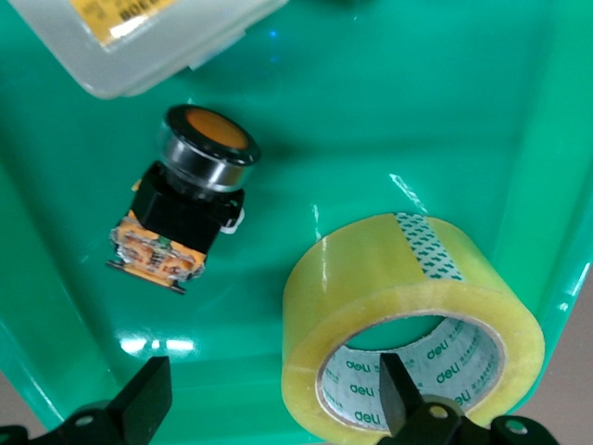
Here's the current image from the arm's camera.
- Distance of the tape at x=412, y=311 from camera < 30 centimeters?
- Yes.
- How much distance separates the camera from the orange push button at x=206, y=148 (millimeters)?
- About 113 millimeters.
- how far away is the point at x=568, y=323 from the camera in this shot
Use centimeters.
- About 21.4 centimeters.
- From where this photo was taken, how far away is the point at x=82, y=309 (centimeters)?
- About 18.4 centimeters.
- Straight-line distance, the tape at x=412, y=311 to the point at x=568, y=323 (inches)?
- About 5.8 inches.
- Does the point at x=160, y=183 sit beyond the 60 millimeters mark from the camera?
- Yes.
